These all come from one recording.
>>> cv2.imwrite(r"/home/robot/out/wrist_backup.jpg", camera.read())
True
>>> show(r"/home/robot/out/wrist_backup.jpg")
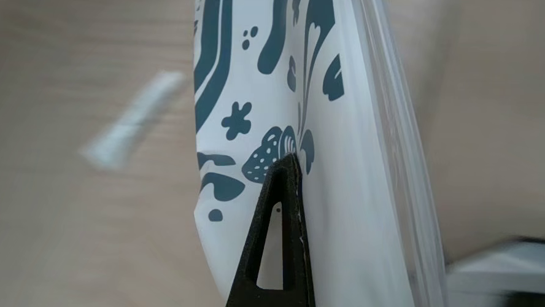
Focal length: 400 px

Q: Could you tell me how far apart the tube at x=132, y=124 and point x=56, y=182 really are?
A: 0.062 meters
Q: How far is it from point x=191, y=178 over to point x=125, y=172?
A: 0.046 meters
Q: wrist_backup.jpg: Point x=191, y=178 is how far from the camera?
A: 0.227 meters
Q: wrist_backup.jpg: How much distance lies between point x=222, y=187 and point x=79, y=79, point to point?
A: 0.192 meters
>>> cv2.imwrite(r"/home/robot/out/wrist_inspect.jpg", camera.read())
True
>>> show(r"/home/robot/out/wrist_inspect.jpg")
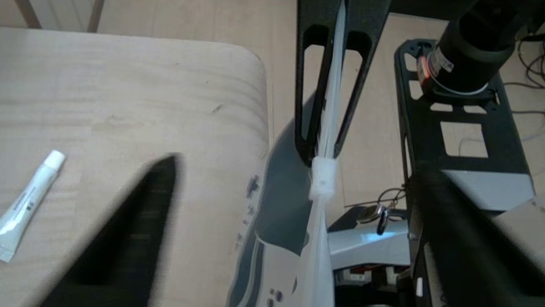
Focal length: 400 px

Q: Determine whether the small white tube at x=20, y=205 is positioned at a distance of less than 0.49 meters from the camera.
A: Yep
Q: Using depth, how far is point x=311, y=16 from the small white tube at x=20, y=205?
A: 0.204 meters
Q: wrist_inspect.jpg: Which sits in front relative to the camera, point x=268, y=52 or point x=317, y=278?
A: Point x=317, y=278
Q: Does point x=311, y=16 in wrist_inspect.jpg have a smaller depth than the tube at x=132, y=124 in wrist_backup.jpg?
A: Yep
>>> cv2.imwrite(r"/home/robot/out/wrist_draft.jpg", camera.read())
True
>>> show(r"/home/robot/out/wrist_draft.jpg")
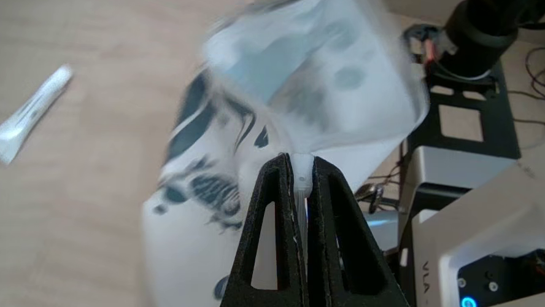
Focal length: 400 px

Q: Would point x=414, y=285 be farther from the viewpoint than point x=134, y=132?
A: Yep
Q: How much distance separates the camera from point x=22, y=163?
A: 0.247 meters
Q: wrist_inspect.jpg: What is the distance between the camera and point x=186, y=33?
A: 1.392 meters
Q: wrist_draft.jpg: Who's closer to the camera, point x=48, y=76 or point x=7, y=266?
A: Point x=7, y=266
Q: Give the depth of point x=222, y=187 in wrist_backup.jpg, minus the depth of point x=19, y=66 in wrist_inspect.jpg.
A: -0.143 meters
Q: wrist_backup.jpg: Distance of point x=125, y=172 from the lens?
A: 0.242 meters
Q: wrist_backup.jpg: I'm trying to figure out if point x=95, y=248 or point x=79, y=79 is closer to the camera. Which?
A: Point x=95, y=248
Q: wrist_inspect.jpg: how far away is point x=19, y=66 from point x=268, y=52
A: 1.137 meters
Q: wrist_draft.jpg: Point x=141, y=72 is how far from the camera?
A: 0.296 meters
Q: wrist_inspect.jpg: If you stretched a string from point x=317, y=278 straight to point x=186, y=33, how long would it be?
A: 1.387 meters
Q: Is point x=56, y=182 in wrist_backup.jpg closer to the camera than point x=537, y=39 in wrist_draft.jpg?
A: Yep
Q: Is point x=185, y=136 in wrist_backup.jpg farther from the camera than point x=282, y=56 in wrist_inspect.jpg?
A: Nope
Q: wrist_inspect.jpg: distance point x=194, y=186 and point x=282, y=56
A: 1.178 meters
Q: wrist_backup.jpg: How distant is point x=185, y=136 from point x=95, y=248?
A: 0.084 meters
